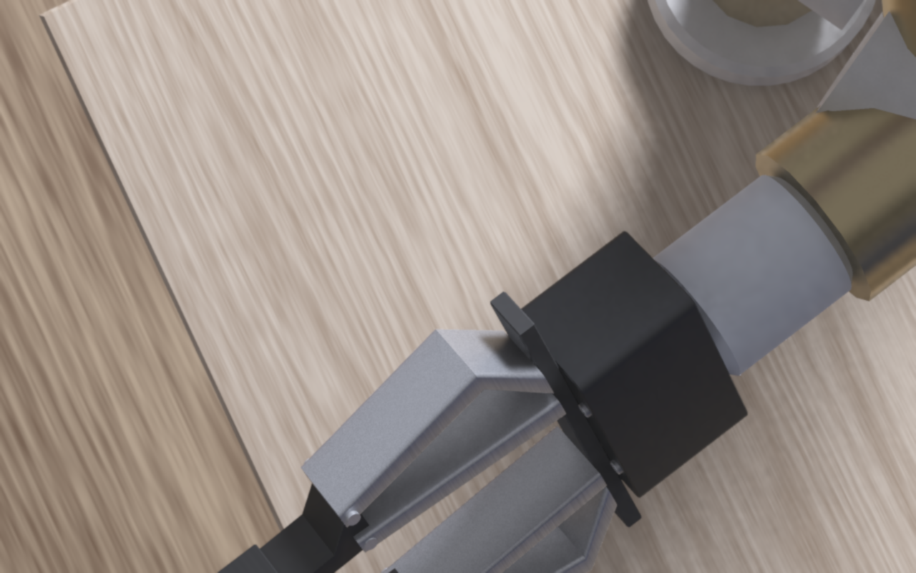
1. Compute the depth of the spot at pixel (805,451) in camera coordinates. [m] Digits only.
1.34
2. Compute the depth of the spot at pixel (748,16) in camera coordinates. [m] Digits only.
1.30
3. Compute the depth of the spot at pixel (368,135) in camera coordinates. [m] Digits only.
1.35
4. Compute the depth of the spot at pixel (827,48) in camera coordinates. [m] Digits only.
1.32
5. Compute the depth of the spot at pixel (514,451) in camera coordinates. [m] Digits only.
1.34
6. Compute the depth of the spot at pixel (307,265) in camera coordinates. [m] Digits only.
1.35
